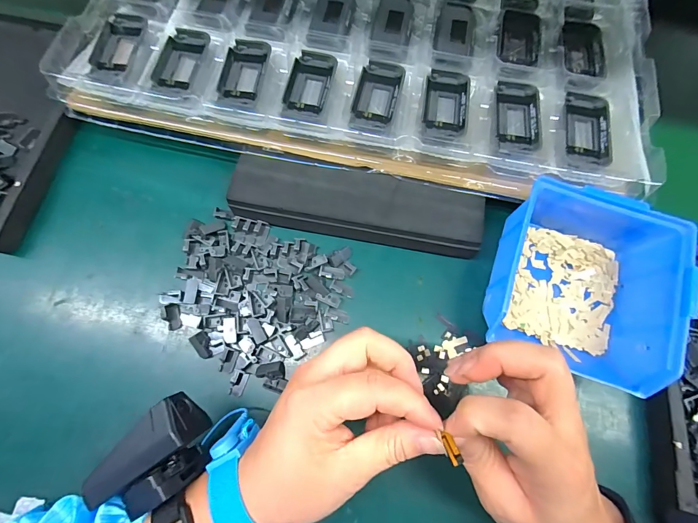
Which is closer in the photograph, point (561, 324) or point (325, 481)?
point (325, 481)

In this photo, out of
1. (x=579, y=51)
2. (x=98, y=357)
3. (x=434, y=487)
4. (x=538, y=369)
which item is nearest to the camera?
(x=538, y=369)

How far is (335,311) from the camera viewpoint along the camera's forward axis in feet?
0.989

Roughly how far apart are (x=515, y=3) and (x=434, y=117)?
0.175 meters

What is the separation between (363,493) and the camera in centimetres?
26.3

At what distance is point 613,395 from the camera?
0.938 feet

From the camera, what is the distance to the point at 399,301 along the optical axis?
30.7cm

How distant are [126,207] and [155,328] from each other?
0.117 meters

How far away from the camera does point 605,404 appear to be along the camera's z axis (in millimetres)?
284

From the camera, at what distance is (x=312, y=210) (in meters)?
0.293

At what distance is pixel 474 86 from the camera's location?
0.307 metres

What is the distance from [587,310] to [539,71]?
217 mm

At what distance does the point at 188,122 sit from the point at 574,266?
0.357 metres

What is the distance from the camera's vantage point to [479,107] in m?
0.299

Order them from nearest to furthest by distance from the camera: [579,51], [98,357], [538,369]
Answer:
[538,369] < [98,357] < [579,51]

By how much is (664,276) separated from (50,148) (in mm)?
533

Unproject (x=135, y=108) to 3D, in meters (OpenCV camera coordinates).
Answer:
(-0.183, -0.131, 0.301)

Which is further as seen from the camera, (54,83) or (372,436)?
(54,83)

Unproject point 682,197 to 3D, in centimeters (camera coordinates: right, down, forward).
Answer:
(103.4, -19.9, 108.8)

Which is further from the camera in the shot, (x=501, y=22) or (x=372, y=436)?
(x=501, y=22)

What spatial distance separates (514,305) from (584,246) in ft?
0.284

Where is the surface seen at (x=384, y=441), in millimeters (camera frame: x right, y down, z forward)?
(19, 95, 182)

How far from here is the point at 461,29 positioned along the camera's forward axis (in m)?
0.331
